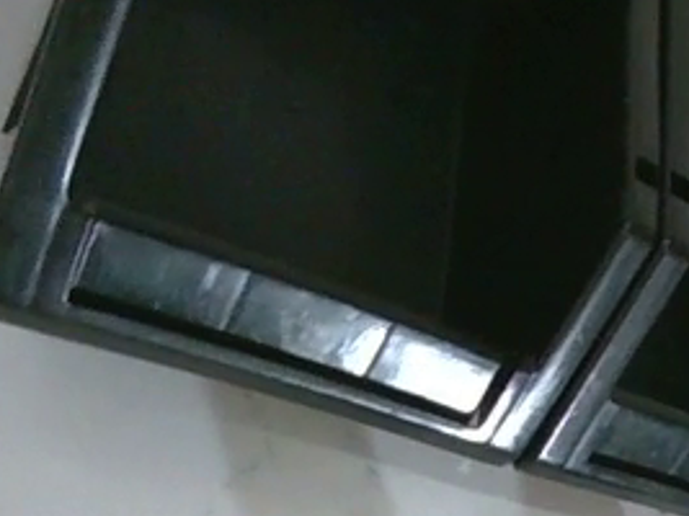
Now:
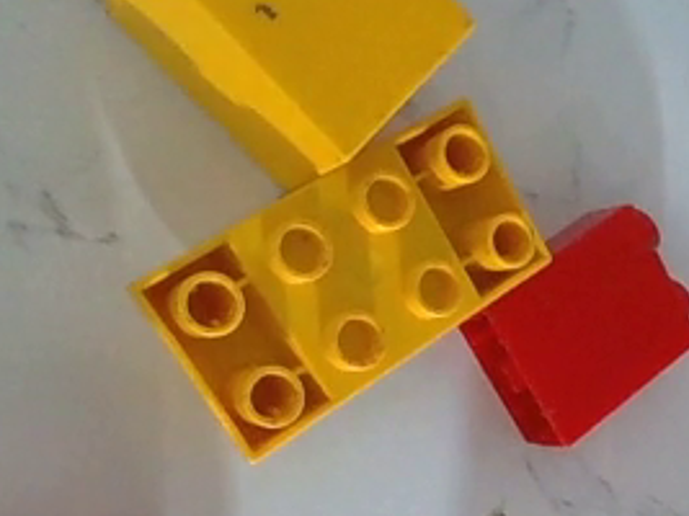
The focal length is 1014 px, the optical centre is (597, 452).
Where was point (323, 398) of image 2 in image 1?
out of view
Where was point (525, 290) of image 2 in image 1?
out of view
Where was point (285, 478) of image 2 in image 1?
out of view
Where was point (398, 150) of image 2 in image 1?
out of view
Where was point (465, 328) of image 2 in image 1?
out of view
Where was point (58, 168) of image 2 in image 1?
out of view
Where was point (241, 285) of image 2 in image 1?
out of view
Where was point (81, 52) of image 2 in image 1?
out of view
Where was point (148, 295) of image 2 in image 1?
out of view
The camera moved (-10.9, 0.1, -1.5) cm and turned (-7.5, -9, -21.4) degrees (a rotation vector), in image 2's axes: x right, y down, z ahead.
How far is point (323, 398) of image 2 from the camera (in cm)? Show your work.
Same point in image 1: out of view, so can't triangulate
Depth by eye ≈ 16.2 cm
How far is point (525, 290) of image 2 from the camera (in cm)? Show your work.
Same point in image 1: out of view, so can't triangulate
Depth by eye ≈ 18.2 cm
